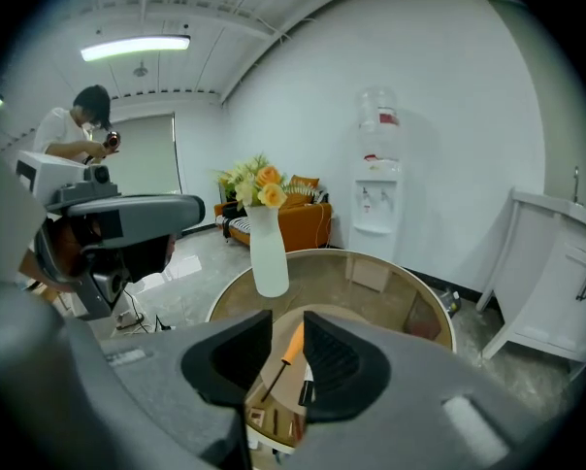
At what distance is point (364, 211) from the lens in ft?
2.88

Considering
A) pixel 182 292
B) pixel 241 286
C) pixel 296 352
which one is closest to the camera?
pixel 296 352

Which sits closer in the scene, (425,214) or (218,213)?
(425,214)

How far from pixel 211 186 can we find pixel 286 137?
2067 mm

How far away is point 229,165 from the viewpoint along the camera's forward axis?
9.457ft

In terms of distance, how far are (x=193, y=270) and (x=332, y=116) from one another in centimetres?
206.0

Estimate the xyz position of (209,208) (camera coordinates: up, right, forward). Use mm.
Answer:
(582, -1805, 2867)

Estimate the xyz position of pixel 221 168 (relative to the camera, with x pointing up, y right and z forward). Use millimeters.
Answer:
(1446, -1533, 2820)

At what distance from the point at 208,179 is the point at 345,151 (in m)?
2.78

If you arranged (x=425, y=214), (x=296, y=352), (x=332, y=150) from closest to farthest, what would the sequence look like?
1. (x=296, y=352)
2. (x=425, y=214)
3. (x=332, y=150)

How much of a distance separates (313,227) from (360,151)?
2.304 ft

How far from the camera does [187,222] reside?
0.305 ft

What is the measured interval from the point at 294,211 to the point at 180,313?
1.13 meters

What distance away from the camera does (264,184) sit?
230 millimetres

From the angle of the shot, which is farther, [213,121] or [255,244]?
[213,121]

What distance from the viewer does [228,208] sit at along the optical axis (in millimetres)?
1769

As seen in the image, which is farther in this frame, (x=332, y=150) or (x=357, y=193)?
(x=332, y=150)

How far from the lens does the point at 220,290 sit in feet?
3.50

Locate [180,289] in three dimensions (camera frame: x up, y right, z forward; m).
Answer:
(-0.485, -0.995, 1.059)

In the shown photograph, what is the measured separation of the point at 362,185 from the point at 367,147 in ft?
0.85

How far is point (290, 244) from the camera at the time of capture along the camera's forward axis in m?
1.16

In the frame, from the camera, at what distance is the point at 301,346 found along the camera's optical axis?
0.734ft

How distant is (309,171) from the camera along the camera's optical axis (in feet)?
4.84
